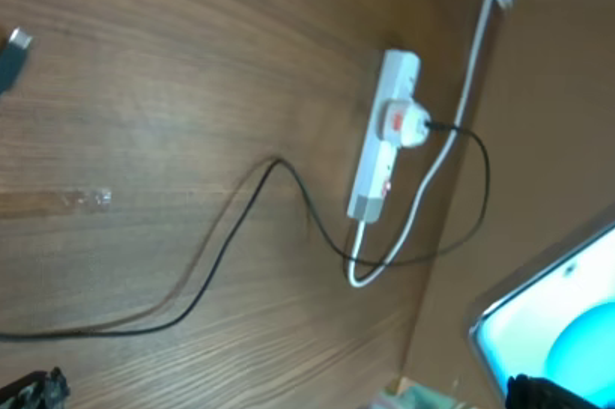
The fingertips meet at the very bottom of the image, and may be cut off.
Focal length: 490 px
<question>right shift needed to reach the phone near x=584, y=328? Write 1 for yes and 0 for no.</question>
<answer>1</answer>
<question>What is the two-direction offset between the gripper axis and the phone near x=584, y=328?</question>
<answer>0.099 m right, then 0.032 m down</answer>
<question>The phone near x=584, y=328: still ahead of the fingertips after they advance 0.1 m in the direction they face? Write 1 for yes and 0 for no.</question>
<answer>0</answer>
